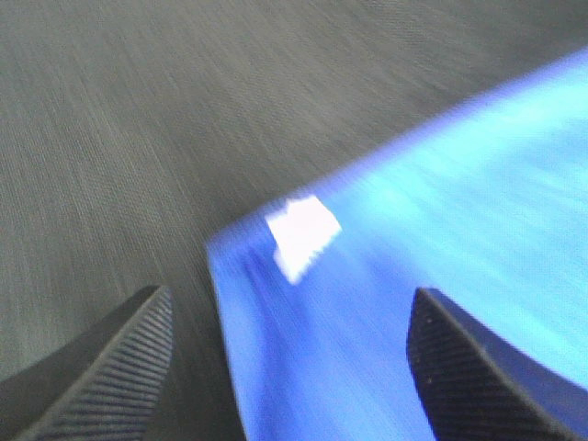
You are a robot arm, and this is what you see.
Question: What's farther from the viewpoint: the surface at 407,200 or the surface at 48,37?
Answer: The surface at 48,37.

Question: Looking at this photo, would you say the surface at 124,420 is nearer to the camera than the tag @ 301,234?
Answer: Yes.

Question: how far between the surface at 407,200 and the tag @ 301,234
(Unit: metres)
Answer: About 0.049 m.

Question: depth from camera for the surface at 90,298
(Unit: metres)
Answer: About 0.196 m.

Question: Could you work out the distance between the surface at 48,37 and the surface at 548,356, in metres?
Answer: About 0.295 m.

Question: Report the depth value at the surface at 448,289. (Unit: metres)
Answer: About 0.185 m.

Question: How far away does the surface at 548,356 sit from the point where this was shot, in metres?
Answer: About 0.173 m.

